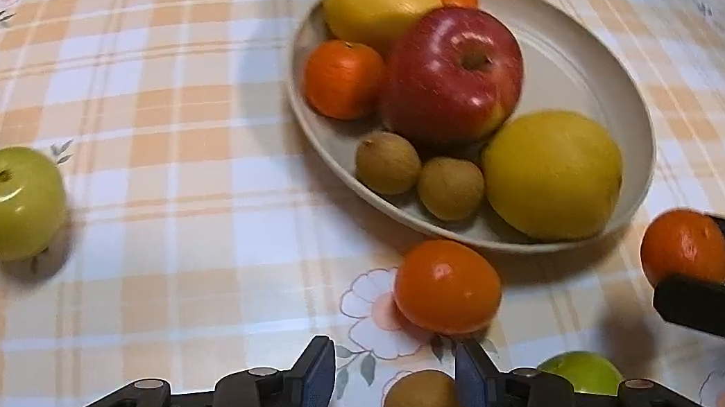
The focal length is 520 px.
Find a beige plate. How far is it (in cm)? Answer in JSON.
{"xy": [583, 62], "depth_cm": 29.5}
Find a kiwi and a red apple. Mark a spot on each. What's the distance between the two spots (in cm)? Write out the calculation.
Kiwi: at (420, 405), depth: about 16.9 cm
Red apple: at (452, 82), depth: about 20.2 cm
Difference across the image: about 11.9 cm
Depth difference = 20.2 - 16.9 = 3.3 cm
Straight-line distance = sqrt(difference across the image^2 + depth difference^2) = sqrt(11.9^2 + 3.3^2) = 12.3 cm
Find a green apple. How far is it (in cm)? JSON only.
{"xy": [14, 201], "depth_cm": 16.1}
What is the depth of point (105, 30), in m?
0.260
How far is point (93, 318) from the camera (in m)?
0.181
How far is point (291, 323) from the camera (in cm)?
19.8
